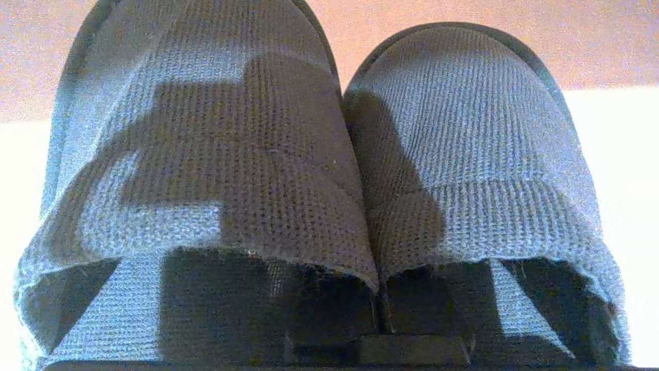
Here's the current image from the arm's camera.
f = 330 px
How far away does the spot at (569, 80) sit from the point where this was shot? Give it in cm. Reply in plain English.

Along the camera's viewing axis, the spot at (569, 80) is 36.6 cm out.

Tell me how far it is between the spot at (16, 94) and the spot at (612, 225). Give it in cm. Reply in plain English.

The estimated distance from the spot at (612, 225) to the spot at (16, 94) is 60.4 cm.

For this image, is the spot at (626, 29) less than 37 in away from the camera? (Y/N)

Y

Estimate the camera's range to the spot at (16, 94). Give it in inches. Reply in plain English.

The spot at (16, 94) sits 11.4 in from the camera.

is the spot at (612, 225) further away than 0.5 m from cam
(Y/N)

N

